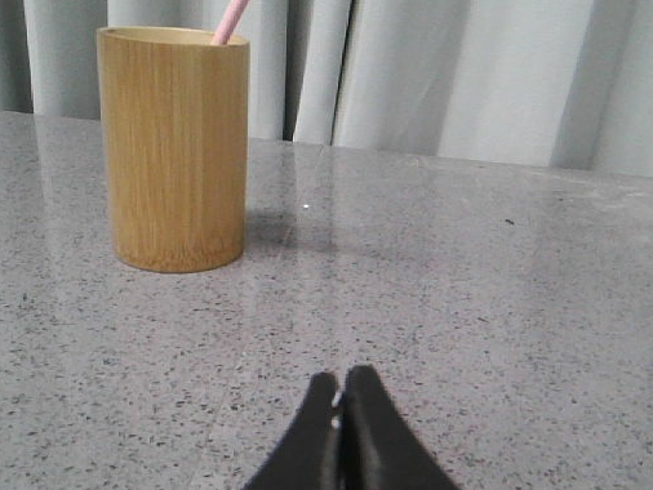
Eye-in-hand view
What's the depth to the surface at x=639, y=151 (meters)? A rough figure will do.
The surface at x=639, y=151 sits about 0.68 m away.
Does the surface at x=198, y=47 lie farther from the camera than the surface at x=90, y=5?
No
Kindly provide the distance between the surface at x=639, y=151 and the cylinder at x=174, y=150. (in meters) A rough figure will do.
Around 0.55 m, point to point.
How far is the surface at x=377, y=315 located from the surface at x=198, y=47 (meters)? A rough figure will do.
Approximately 0.17 m.
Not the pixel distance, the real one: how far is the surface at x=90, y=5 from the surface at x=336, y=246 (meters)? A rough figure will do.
I'd say 0.45 m.
